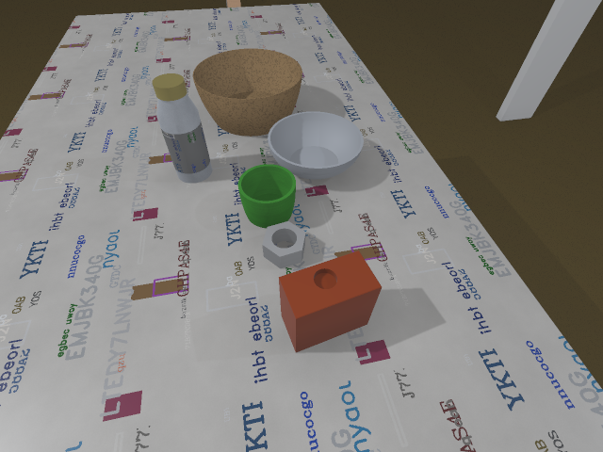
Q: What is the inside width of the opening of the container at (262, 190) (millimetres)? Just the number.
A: 52
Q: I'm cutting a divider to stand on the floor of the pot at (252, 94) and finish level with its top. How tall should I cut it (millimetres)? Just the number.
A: 59
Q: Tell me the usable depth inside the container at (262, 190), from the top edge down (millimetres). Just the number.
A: 38
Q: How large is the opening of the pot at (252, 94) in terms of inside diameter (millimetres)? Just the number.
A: 143
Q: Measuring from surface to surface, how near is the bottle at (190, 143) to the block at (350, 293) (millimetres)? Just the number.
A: 200
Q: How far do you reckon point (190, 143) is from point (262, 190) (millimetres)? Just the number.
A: 91
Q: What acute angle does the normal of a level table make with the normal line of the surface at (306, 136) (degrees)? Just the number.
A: 45
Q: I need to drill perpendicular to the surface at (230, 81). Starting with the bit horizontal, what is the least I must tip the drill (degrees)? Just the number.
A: 18
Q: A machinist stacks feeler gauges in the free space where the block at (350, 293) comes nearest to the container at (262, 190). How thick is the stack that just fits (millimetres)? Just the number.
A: 93
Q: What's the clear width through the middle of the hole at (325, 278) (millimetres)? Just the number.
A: 17
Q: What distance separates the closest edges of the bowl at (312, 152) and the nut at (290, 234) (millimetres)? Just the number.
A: 65
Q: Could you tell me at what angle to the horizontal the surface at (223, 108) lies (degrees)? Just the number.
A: 80
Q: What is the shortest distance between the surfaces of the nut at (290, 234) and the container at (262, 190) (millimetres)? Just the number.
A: 10
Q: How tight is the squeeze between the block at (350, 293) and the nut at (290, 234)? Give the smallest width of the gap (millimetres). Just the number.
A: 45
